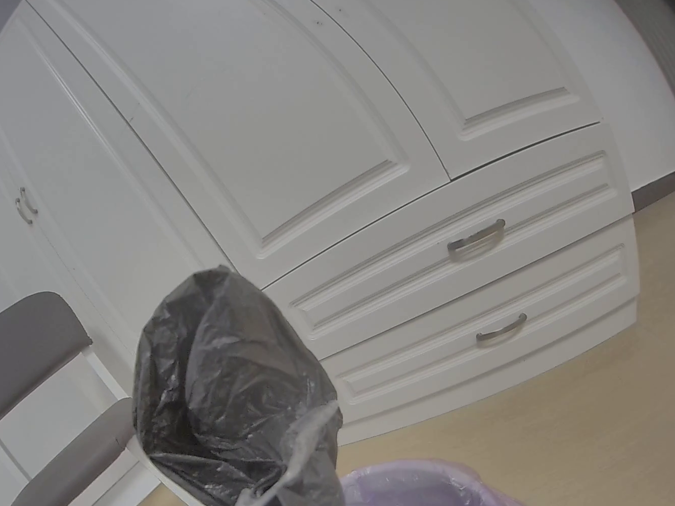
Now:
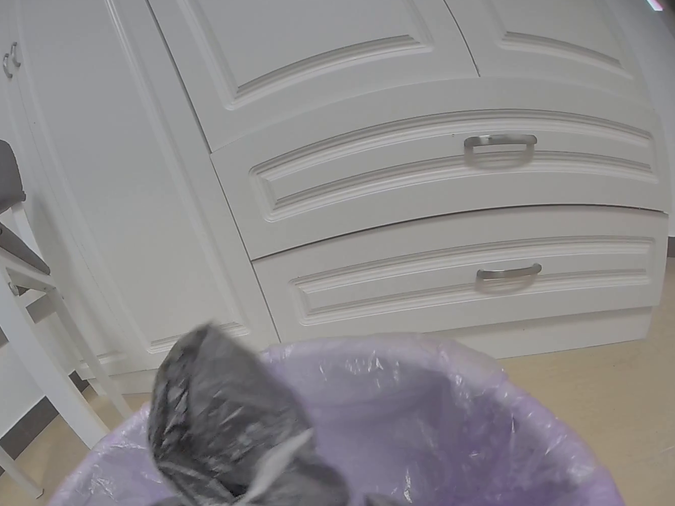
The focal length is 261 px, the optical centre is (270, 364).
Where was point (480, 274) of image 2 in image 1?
[478, 337]
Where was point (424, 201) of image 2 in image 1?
[425, 300]
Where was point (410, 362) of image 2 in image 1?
[430, 473]
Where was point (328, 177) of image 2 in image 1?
[350, 300]
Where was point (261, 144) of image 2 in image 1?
[293, 283]
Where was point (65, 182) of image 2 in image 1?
[123, 319]
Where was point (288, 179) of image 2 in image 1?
[320, 306]
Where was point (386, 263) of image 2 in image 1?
[405, 349]
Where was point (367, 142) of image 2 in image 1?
[374, 267]
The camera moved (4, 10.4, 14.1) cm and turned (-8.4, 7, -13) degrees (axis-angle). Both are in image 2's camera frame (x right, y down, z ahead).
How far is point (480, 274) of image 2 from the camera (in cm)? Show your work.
In image 1: (478, 337)
Lens distortion: too large to triangulate
Estimated depth ≈ 31.3 cm
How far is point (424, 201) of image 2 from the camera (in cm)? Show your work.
In image 1: (425, 300)
Lens distortion: too large to triangulate
Estimated depth ≈ 28.6 cm
